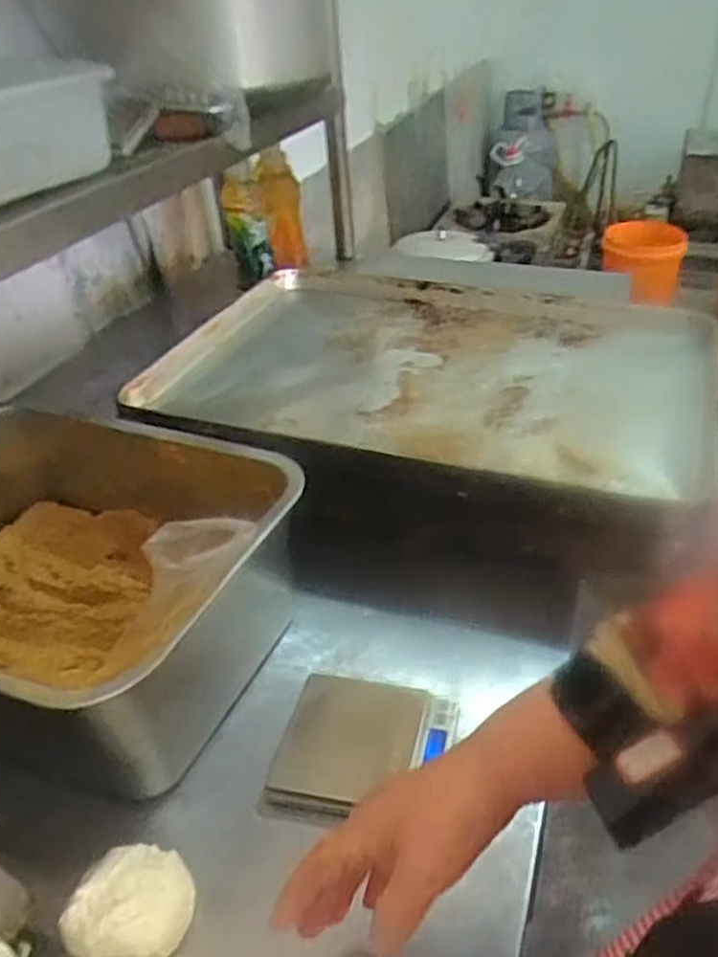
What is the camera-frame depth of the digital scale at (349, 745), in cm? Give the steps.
Opposite edges: (277, 745), (449, 745)
Actual size across the line of sight ≈ 12.9 cm
Size in the image = 449 − 277 = 172 px
Focal length ≈ 730 px
Depth = focal length × actual size / size in the image = 730 × 12.9 / 172 = 54.8 cm
